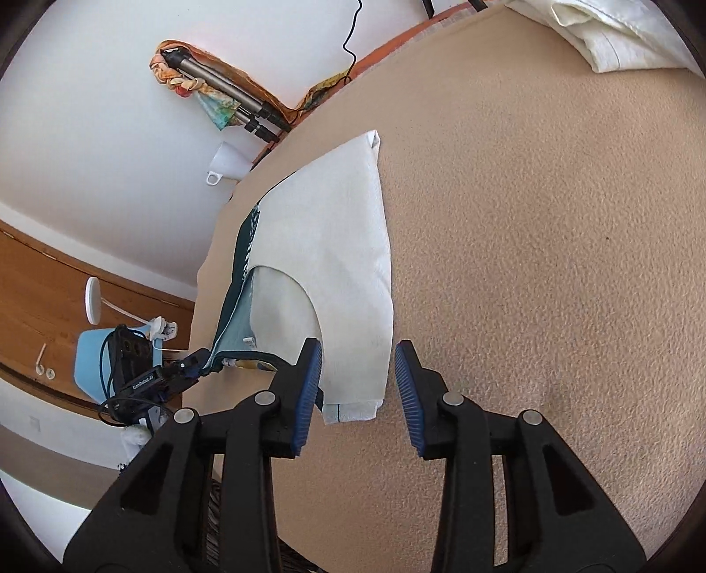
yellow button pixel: Not in this picture
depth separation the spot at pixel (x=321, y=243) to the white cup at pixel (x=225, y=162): 33.5 centimetres
